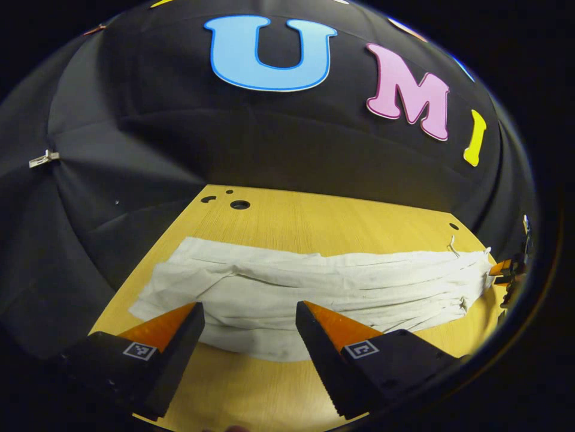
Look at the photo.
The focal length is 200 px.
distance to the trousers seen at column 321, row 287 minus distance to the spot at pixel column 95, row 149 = -4.7 centimeters
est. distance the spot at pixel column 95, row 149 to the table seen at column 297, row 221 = 62.9 centimeters
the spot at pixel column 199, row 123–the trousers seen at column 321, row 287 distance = 50.5 centimeters
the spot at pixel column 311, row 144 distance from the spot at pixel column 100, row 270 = 75.4 centimeters
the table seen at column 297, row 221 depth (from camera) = 45.1 centimeters
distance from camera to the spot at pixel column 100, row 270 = 34.5 centimeters
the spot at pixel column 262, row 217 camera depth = 44.9 centimeters
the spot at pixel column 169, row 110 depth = 36.2 centimeters
